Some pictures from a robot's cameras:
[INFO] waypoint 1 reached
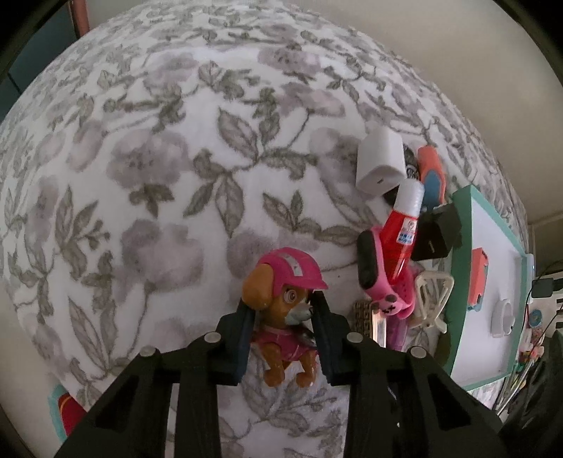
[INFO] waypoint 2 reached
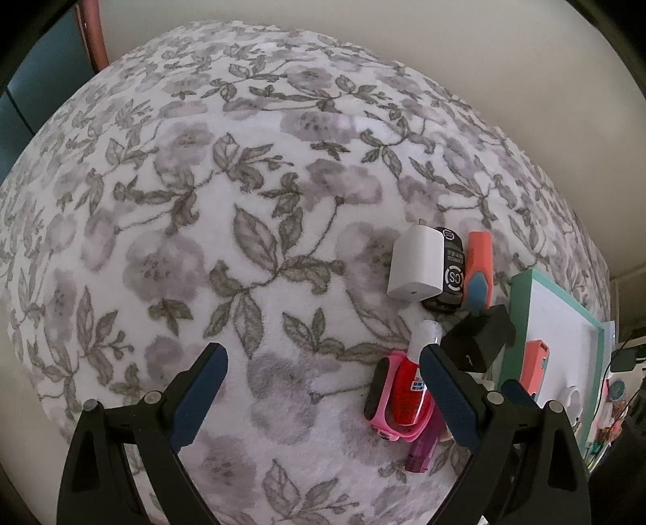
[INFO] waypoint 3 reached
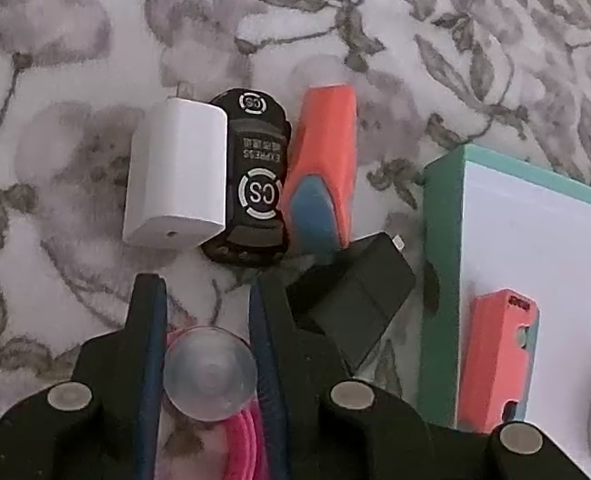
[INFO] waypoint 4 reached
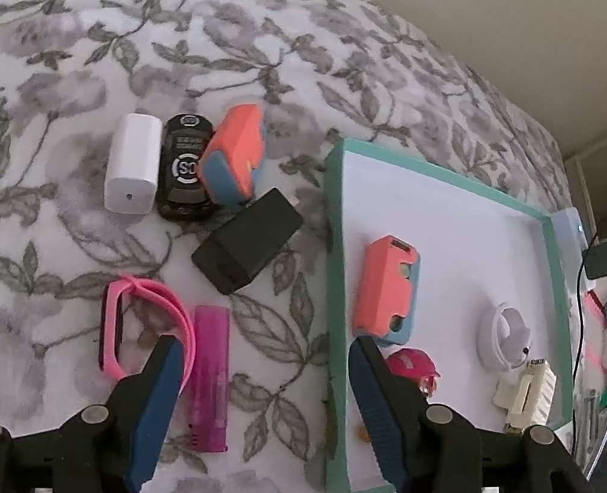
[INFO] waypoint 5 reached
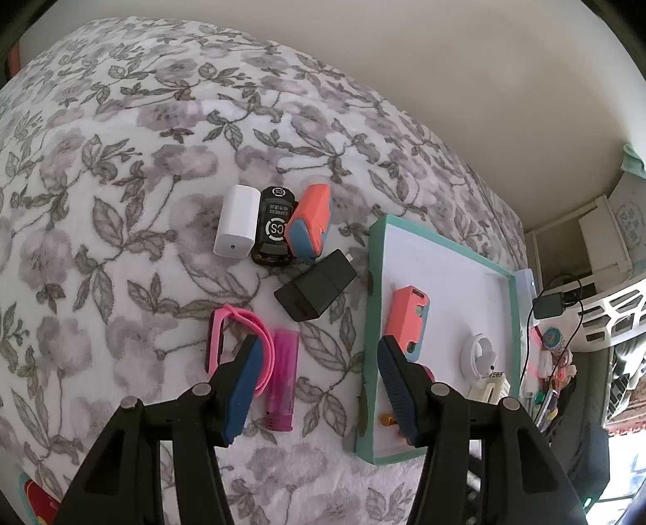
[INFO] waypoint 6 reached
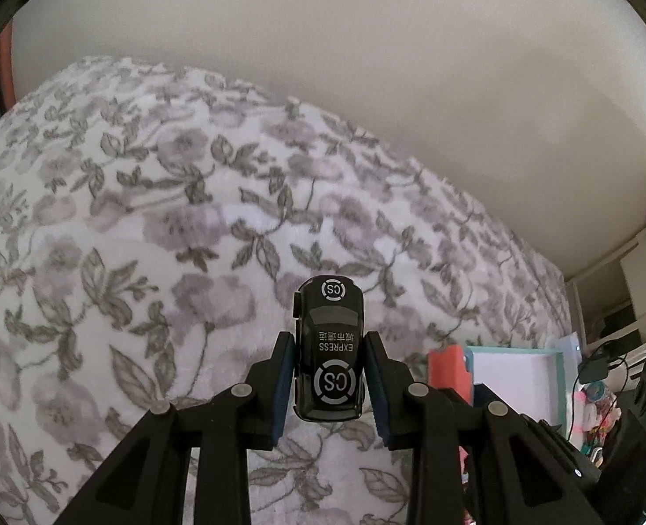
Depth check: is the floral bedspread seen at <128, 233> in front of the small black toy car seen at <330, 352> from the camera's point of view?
No.
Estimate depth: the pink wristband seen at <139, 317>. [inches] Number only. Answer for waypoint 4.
7.1
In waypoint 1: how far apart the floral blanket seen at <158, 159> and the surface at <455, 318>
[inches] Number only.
11.6
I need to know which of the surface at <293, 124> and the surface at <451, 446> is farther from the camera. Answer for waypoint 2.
surface at <293, 124>
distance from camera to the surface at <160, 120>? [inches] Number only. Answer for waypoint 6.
10.3
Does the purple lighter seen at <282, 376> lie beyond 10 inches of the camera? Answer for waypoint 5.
No.
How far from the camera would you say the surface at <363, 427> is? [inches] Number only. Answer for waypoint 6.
7.4
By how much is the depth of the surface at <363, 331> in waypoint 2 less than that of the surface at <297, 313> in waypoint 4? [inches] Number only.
2.1
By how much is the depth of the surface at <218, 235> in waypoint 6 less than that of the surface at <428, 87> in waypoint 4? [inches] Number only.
6.1
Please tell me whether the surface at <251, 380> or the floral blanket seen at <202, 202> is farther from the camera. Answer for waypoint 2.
floral blanket seen at <202, 202>
